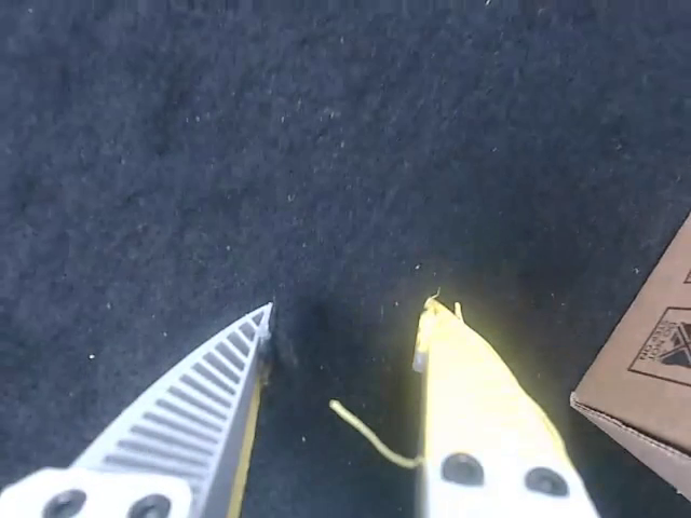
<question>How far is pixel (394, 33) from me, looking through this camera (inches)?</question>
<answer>Estimated at 5.6 inches.</answer>
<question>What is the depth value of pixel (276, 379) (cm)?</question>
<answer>Somewhere near 13.5 centimetres.</answer>
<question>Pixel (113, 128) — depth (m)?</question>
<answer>Roughly 0.133 metres.</answer>
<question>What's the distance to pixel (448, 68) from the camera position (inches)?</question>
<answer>Pixel (448, 68) sits about 5.7 inches away.</answer>
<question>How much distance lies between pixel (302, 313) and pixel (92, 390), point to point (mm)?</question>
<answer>approx 59 millimetres</answer>
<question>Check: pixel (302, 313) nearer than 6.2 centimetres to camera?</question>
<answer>no</answer>
